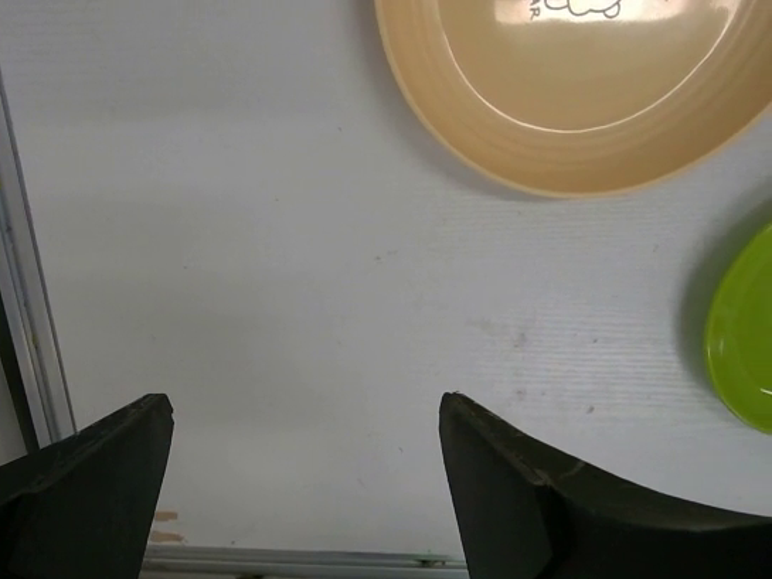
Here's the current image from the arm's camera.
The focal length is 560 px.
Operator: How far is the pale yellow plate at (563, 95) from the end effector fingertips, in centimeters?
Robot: 21.6 centimeters
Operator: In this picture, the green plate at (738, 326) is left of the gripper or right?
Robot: Right
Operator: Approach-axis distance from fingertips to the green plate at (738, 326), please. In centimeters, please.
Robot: 11.2 centimeters
